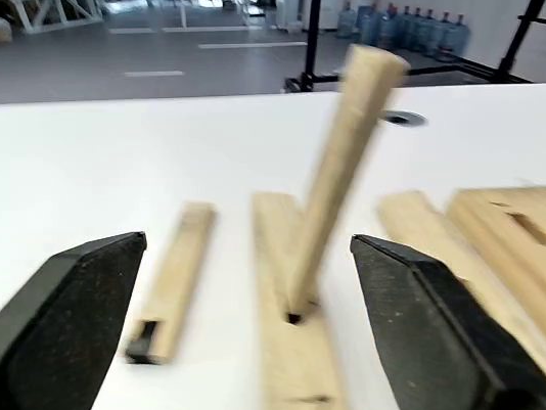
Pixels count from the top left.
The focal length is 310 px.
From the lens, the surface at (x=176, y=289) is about 20cm away.
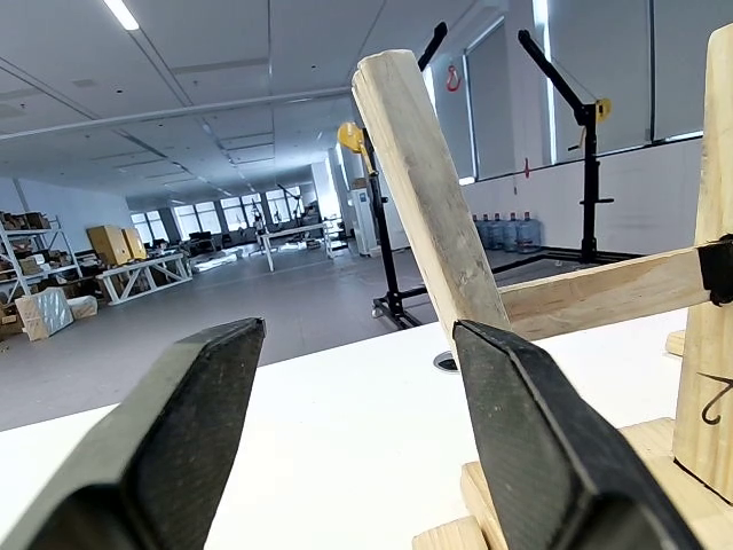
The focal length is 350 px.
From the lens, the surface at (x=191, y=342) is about 7cm away.
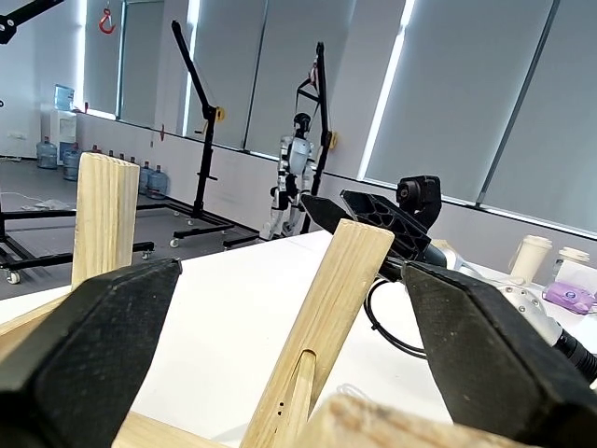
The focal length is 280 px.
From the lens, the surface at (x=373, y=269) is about 14cm away.
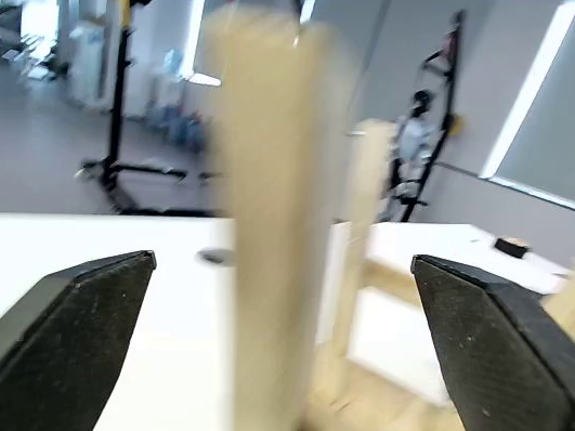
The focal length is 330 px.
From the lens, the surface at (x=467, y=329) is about 7cm away.
